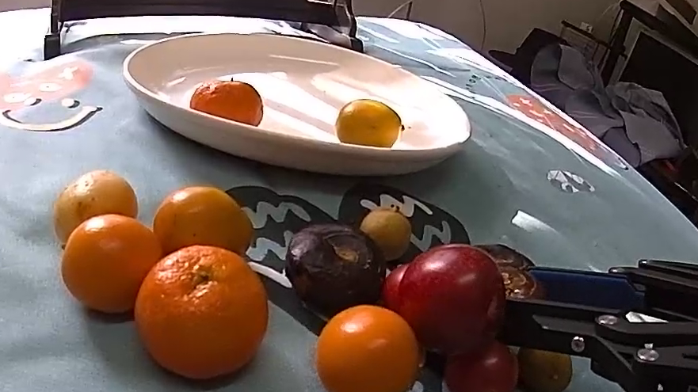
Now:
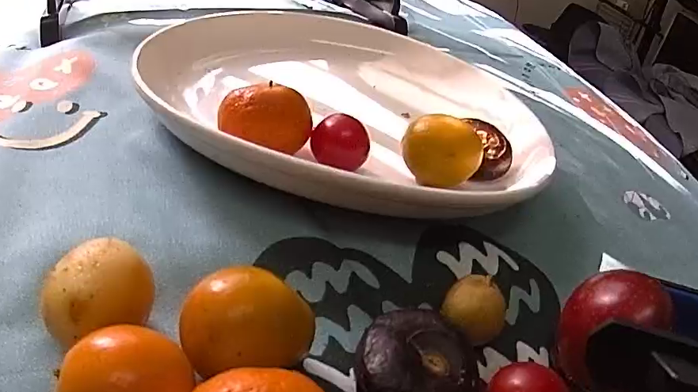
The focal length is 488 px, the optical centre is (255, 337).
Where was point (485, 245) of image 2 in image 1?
[403, 197]
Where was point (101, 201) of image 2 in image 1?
[99, 164]
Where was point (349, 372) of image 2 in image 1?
[281, 270]
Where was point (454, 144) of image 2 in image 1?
[376, 120]
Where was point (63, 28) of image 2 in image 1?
[64, 46]
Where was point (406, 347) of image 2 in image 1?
[323, 241]
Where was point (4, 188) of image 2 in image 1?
[22, 155]
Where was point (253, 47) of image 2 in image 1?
[224, 61]
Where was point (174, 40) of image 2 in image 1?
[158, 52]
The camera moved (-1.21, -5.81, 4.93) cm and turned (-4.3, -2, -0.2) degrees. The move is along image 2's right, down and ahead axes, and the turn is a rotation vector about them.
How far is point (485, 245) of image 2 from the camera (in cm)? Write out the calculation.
Match in image 1: (403, 197)
Lens distortion: too large to triangulate
Depth ~ 21.1 cm
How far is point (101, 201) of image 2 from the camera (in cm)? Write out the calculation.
Match in image 1: (99, 164)
Lens distortion: too large to triangulate
Depth ~ 20.2 cm
